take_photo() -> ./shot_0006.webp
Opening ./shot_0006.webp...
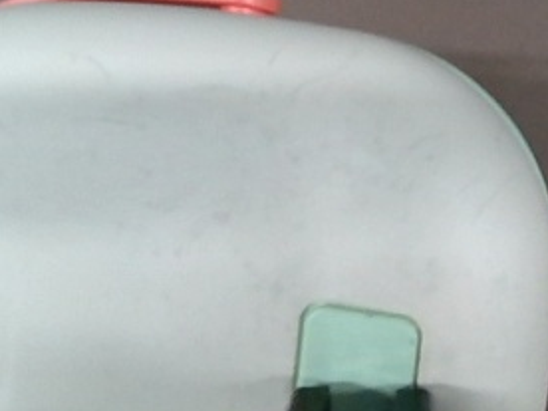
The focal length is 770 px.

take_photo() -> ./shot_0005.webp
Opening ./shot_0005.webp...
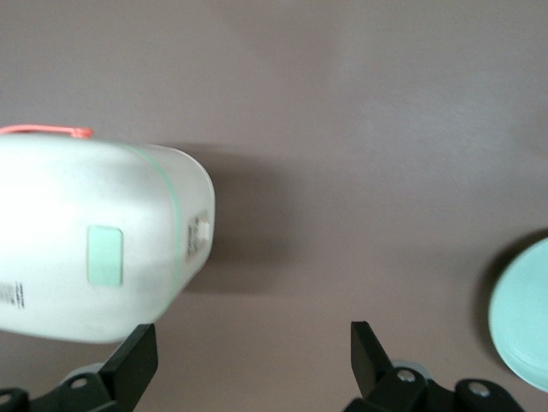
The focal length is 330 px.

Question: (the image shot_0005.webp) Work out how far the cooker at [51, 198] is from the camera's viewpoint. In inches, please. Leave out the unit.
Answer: 9.1

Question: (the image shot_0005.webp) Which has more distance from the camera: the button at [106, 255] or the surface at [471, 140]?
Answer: surface at [471, 140]

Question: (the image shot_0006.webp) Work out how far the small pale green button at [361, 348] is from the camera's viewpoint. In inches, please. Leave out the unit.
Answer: 6.6

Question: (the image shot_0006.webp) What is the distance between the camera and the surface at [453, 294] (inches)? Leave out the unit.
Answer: 6.5

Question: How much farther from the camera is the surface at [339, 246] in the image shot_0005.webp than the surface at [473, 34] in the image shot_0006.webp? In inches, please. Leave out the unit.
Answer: 3.1

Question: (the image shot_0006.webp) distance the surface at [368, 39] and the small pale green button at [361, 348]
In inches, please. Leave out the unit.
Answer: 2.8

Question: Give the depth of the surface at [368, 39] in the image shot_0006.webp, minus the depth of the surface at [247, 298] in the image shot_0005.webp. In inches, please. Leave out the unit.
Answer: -9.9

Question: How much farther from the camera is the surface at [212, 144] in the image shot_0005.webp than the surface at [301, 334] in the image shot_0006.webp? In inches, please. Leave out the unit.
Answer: 9.1

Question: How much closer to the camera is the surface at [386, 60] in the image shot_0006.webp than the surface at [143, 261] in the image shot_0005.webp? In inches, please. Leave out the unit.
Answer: 2.8

